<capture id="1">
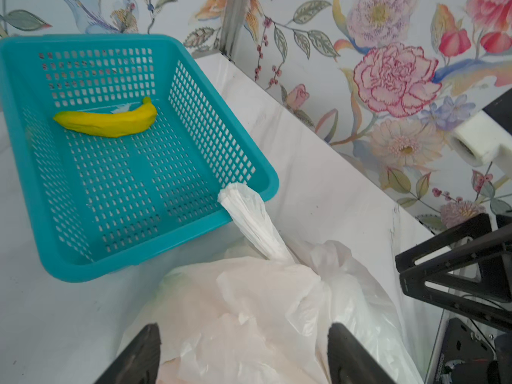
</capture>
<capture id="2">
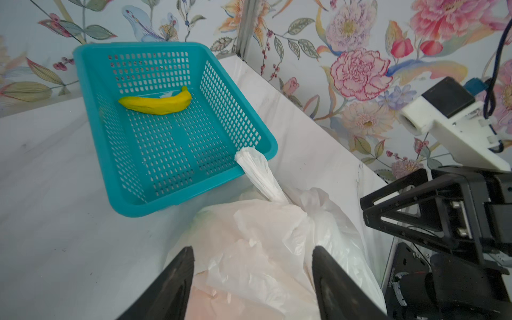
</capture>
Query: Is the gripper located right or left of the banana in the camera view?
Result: Right.
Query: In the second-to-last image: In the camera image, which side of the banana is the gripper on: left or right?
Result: Right.
